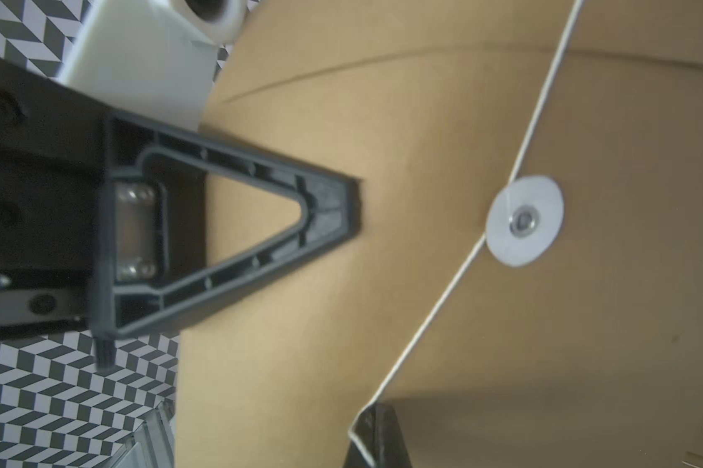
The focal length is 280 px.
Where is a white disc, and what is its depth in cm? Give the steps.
Pixel: (526, 214)
Edge pixels: (499, 193), (550, 245)
Size in the image = sqrt((550 - 499)**2 + (245 - 193)**2) = 73 px
Real size ~ 1.9 cm
Distance from the camera = focal length * real size / size in the image = 280 * 1.9 / 73 = 7.3 cm
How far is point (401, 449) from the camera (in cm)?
7.4
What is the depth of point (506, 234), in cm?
7.6
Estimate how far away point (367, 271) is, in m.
0.084
